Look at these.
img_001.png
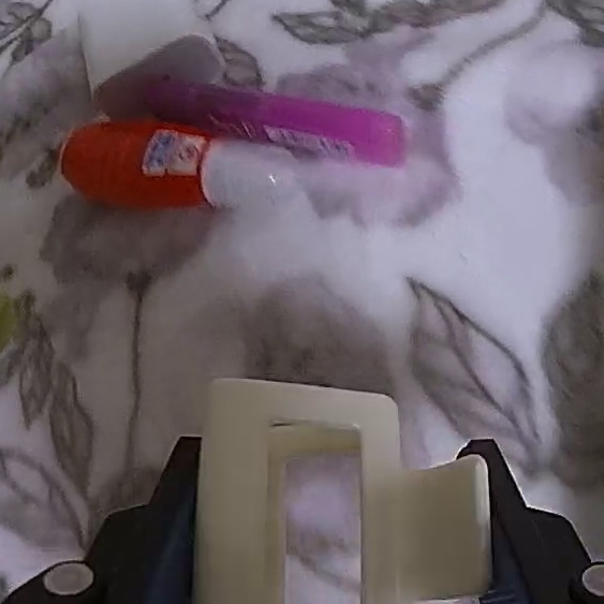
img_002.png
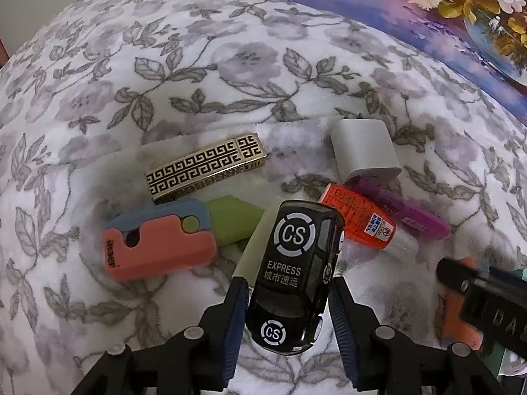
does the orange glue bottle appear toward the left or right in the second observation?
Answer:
right
